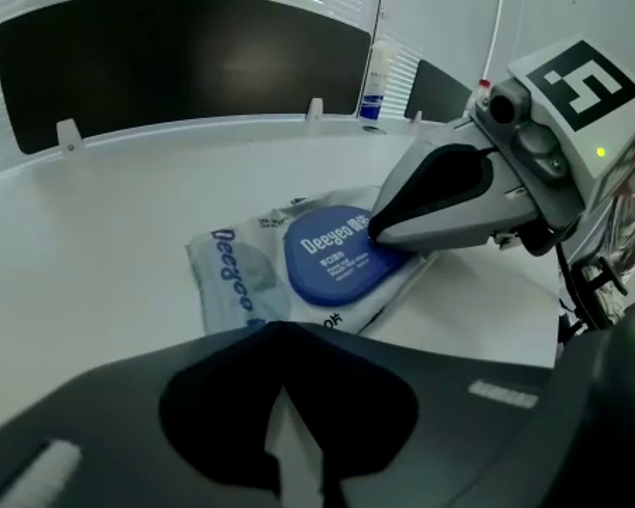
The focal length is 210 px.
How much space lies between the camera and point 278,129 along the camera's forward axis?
351 mm

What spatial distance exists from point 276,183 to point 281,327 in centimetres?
15.9

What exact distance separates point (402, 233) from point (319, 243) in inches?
2.12

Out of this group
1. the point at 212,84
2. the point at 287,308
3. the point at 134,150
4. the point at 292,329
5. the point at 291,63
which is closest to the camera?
the point at 292,329

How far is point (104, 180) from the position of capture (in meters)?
0.156

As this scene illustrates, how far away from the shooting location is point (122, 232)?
12.3 cm

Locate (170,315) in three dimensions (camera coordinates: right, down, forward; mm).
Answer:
(-79, 37, 100)

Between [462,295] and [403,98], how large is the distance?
0.745 m

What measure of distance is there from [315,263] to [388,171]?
0.776ft

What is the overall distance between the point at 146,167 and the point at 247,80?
256mm

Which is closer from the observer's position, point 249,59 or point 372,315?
point 372,315

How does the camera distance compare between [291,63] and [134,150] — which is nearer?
[134,150]

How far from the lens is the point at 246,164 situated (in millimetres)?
231

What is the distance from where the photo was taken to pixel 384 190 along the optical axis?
0.146m

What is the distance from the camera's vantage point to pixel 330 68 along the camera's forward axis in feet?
1.228

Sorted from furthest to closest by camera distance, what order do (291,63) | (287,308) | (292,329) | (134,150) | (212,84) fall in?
(291,63), (212,84), (134,150), (287,308), (292,329)

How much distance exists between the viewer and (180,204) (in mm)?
160

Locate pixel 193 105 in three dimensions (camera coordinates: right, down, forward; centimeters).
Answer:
(-20.8, -25.3, 26.8)

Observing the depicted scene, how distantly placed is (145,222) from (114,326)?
0.091 meters

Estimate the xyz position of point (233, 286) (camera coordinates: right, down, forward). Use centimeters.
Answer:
(-5.0, 2.1, 12.2)

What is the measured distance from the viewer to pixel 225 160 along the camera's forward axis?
0.230m

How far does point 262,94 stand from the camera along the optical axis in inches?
13.06
